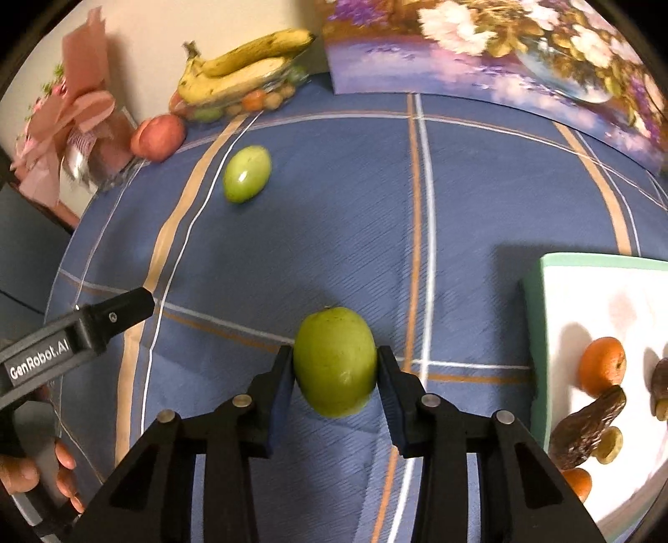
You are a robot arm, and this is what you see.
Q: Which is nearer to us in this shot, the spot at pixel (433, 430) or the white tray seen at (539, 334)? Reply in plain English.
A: Of the spot at pixel (433, 430) and the white tray seen at (539, 334), the one in front from the camera's view is the spot at pixel (433, 430).
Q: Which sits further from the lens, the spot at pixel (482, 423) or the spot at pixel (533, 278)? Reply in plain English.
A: Seen from the camera, of the spot at pixel (533, 278) and the spot at pixel (482, 423) the further one is the spot at pixel (533, 278).
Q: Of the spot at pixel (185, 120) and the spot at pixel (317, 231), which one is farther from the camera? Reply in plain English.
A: As for the spot at pixel (317, 231) and the spot at pixel (185, 120), the farther away is the spot at pixel (185, 120).
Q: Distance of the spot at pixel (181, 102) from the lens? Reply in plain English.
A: The camera is separated from the spot at pixel (181, 102) by 24.5 cm.
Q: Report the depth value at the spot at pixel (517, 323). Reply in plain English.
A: The depth of the spot at pixel (517, 323) is 12.2 cm.
